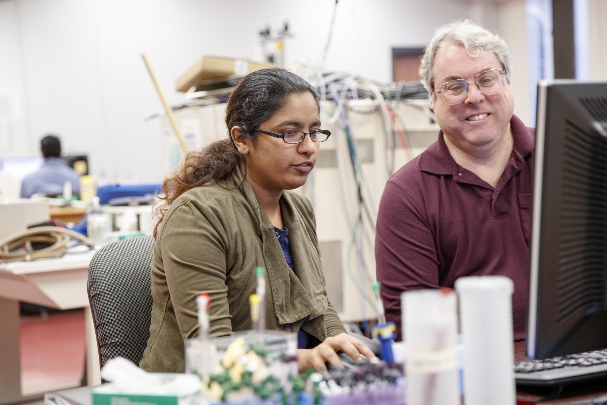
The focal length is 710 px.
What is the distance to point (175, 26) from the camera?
626cm

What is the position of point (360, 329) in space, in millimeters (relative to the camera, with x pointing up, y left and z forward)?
(-614, -274, 3416)

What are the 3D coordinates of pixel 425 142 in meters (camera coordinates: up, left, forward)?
(0.28, -0.57, 3.32)

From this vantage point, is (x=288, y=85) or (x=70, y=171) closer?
(x=288, y=85)

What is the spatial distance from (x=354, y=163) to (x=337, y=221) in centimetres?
27

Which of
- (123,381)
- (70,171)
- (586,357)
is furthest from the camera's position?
(70,171)

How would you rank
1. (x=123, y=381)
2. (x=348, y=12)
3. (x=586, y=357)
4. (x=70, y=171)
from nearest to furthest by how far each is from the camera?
1. (x=123, y=381)
2. (x=586, y=357)
3. (x=70, y=171)
4. (x=348, y=12)

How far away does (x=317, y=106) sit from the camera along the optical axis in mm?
1494

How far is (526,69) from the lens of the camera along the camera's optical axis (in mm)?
7050

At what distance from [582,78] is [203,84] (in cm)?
444

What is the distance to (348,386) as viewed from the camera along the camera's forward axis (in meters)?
0.76

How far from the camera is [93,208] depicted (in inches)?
115

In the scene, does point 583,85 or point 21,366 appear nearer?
point 583,85

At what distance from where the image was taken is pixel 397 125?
3242mm

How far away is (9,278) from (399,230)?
1.53m

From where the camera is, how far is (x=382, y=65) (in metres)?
7.14

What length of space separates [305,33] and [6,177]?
10.0 ft

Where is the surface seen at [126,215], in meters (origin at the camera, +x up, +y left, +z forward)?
(-0.05, 0.68, 2.72)

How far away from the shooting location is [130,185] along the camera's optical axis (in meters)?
3.24

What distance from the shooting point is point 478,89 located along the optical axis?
1628 mm

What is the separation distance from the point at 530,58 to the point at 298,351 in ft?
21.4

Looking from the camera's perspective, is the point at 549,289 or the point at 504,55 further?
the point at 504,55

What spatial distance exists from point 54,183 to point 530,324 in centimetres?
496
